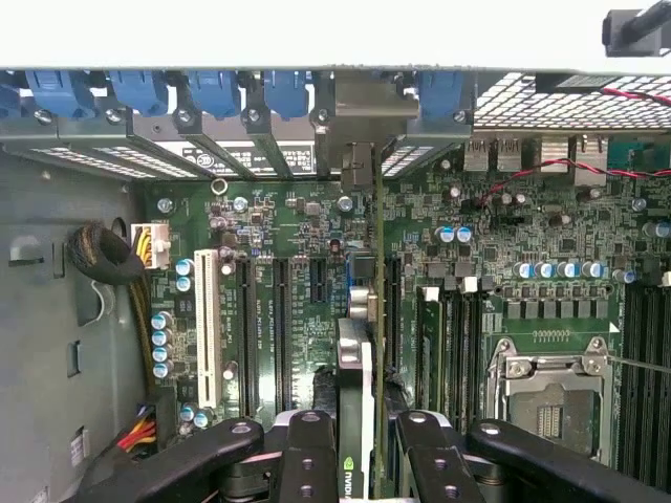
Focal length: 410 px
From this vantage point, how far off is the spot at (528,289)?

around 0.243 m

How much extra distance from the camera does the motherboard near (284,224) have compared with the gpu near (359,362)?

around 0.105 m

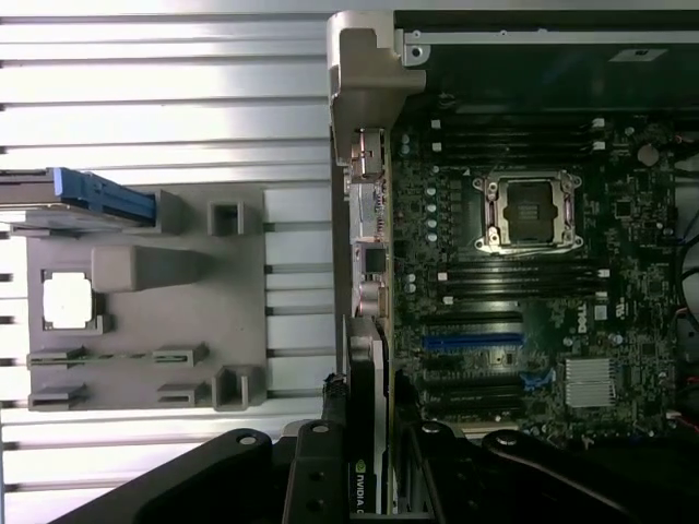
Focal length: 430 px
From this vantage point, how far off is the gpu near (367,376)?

around 0.138 m

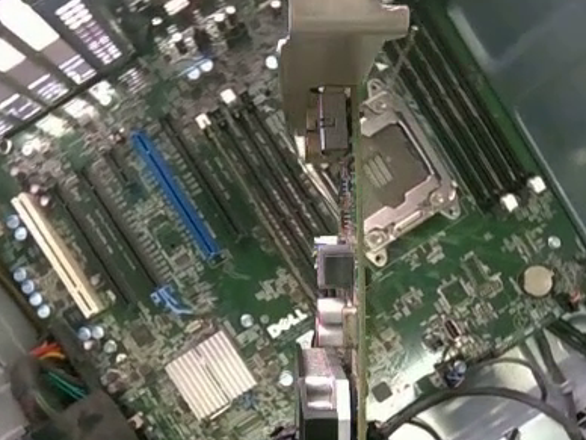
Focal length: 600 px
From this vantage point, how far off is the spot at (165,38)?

around 0.395 m

